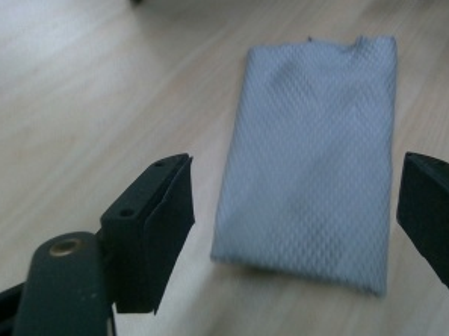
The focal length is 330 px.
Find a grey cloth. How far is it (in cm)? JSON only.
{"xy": [303, 214], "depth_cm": 15.1}
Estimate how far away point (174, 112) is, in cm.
17.4
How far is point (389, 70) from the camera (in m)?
0.198
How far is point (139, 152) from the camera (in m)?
0.162
